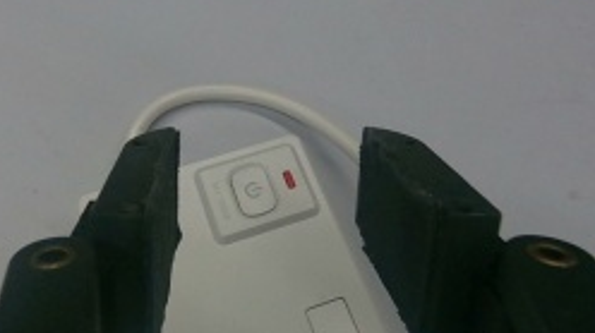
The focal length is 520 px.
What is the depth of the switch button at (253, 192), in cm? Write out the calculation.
Physical span ≈ 1.9 cm
Opposite edges: (244, 165), (262, 215)
Span in pixels = √((262 − 244)² + (215 − 165)²) = 53 px
Distance from the camera = focal length × physical span ÷ span in pixels = 520 × 1.9 ÷ 53 = 18.6 cm
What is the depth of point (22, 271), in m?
0.07
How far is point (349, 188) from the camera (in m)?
0.21
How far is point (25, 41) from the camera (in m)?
0.24
